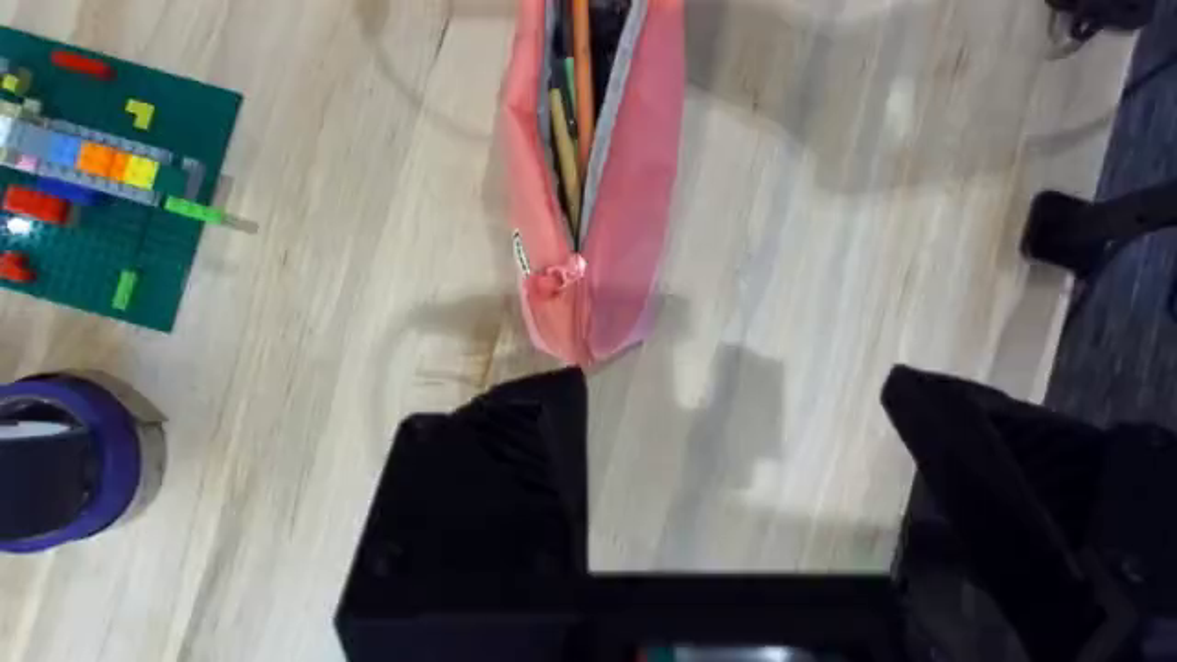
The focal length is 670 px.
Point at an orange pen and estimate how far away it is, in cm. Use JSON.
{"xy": [580, 57], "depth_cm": 38.2}
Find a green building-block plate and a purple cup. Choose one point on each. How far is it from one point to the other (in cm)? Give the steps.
Green building-block plate: at (181, 125), depth ≈ 42.9 cm
Purple cup: at (65, 462), depth ≈ 34.5 cm
Difference in the image plane ≈ 20.0 cm
Depth difference = 42.9 − 34.5 = 8.4 cm
Total distance = √(difference in the image plane² + depth difference²) = √(20.0² + 8.4²) = 21.7 cm
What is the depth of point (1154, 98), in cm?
112.9
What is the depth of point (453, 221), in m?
0.436
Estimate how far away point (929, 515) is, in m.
0.430
